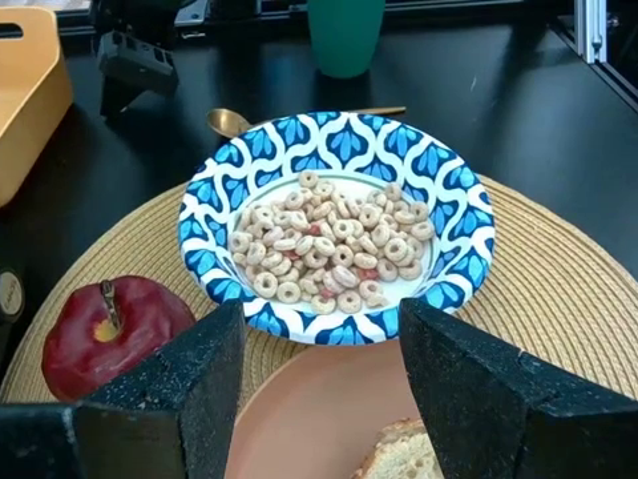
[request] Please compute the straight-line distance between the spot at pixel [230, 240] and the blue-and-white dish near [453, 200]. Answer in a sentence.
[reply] Measured point to point, the spot at pixel [230, 240] and the blue-and-white dish near [453, 200] are 14.1 centimetres apart.
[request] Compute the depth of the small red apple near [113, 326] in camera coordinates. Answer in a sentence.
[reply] The estimated depth of the small red apple near [113, 326] from the camera is 16.5 centimetres.
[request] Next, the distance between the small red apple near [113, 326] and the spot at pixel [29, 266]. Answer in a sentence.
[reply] From the small red apple near [113, 326] to the spot at pixel [29, 266] it is 16.5 centimetres.
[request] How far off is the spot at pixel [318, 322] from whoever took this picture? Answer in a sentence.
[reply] The camera sees the spot at pixel [318, 322] at a depth of 20.4 centimetres.
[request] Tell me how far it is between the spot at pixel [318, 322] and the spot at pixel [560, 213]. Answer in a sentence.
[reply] The direct distance between the spot at pixel [318, 322] and the spot at pixel [560, 213] works out to 21.1 centimetres.
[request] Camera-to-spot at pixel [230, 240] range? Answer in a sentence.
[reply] The camera sees the spot at pixel [230, 240] at a depth of 26.9 centimetres.
